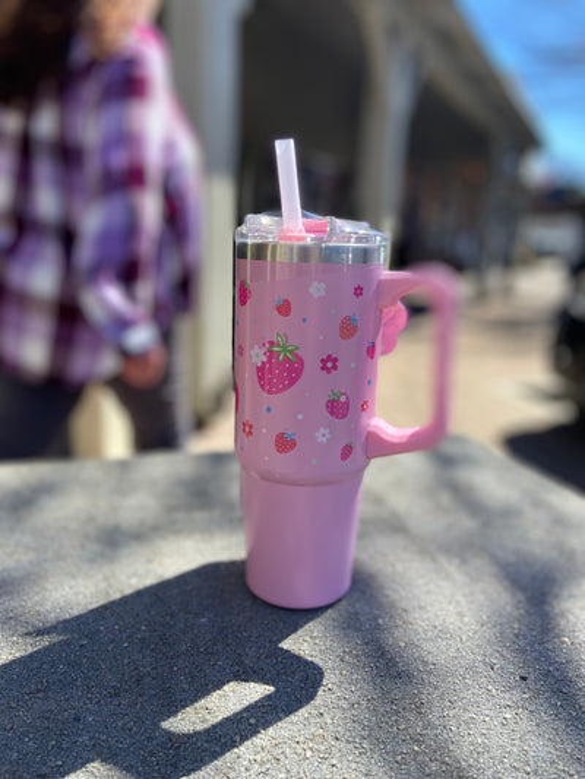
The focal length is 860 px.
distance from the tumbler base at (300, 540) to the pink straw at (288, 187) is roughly 0.234 m
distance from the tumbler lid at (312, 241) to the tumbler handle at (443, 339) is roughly 0.103 m
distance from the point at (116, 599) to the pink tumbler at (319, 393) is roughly 0.207 m
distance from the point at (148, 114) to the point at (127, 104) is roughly 0.023 m
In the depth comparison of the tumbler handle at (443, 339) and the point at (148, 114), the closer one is the tumbler handle at (443, 339).
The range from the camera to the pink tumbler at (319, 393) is 0.548 m.
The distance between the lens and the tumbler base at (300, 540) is 0.585 m.
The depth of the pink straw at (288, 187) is 0.531 m.
